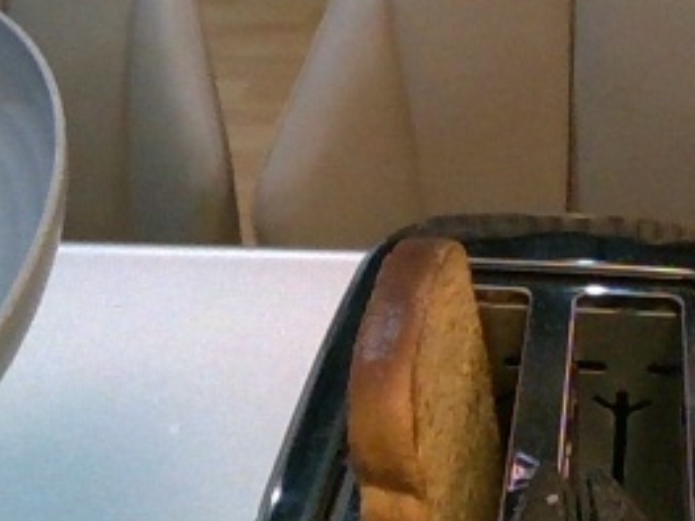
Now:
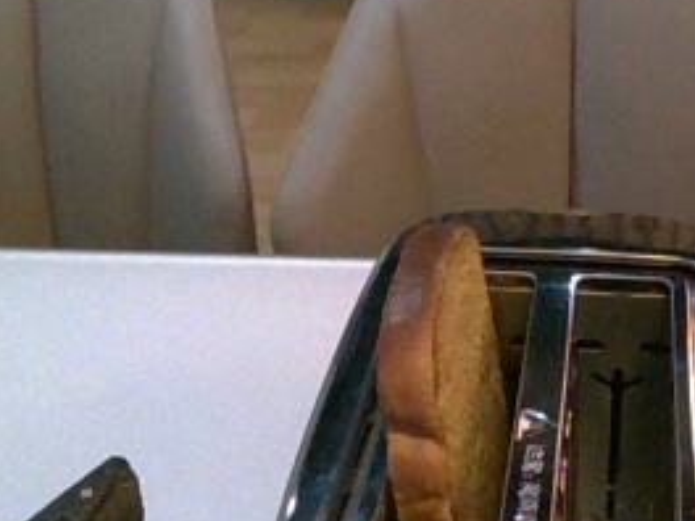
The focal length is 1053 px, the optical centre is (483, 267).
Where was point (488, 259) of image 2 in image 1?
[478, 272]
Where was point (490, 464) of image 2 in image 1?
[481, 504]
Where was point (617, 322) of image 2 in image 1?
[621, 342]
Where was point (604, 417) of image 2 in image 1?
[606, 443]
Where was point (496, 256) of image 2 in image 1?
[487, 268]
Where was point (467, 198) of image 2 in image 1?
[460, 181]
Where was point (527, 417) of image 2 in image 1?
[521, 462]
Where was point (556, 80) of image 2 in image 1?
[554, 57]
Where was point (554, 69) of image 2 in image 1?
[552, 46]
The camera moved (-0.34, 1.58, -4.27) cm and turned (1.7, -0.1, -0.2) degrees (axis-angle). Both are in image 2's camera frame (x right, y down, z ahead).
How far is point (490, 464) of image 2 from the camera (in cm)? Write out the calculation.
In image 1: (481, 504)
Lens distortion: small
With the camera's turn undone = (481, 504) rotated by (-1.7, 0.1, 0.2) degrees = (482, 537)
Disparity in y = 537 - 464 = 73 px
Pixels from centre = 537 - 267 = 270 px
Depth = (focal length * move down - pixels from centre * move ahead) / disparity = (1053 * 1.58 - 270 * (-4.27)) / 73 = (1663.74 - (-1152.9)) / 73 = 2816.64 / 73 = 38.6 cm
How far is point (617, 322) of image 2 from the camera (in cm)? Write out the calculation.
In image 1: (621, 342)
Lens distortion: small
With the camera's turn undone = (621, 342) rotated by (-1.7, 0.1, 0.2) degrees = (623, 374)
Disparity in y = 374 - 322 = 52 px
Pixels from centre = 374 - 267 = 107 px
Depth = (focal length * move down - pixels from centre * move ahead) / disparity = (1053 * 1.58 - 107 * (-4.27)) / 52 = (1663.74 - (-456.89)) / 52 = 2120.63 / 52 = 40.8 cm
